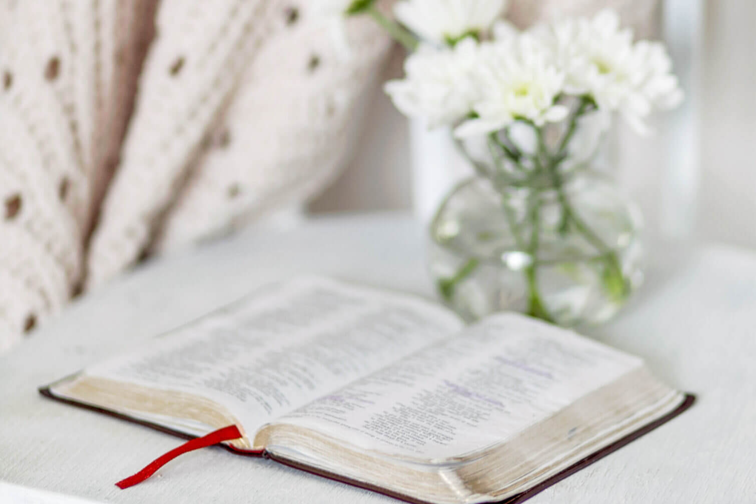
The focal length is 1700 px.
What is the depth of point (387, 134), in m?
1.107
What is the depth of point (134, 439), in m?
0.705
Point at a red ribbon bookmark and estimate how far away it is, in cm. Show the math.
Pixel: (177, 452)
Edges: (115, 486), (238, 427)
Size in pixels = √((238 − 115)² + (486 − 427)²) = 136 px
Real size ≈ 5.5 cm
Depth = focal length × real size / size in pixels = 1700 × 5.5 / 136 = 68.8 cm
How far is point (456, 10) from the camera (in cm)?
81.9
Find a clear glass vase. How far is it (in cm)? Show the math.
Pixel: (537, 241)
Edges: (429, 243), (639, 241)
Size in pixels = √((639 − 429)² + (243 − 241)²) = 210 px
Real size ≈ 10.0 cm
Depth = focal length × real size / size in pixels = 1700 × 10.0 / 210 = 81.0 cm
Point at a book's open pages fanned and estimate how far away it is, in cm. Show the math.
Pixel: (386, 395)
Edges: (53, 384), (672, 415)
Size in pixels = √((672 − 53)² + (415 − 384)²) = 620 px
Real size ≈ 26.1 cm
Depth = focal length × real size / size in pixels = 1700 × 26.1 / 620 = 71.6 cm
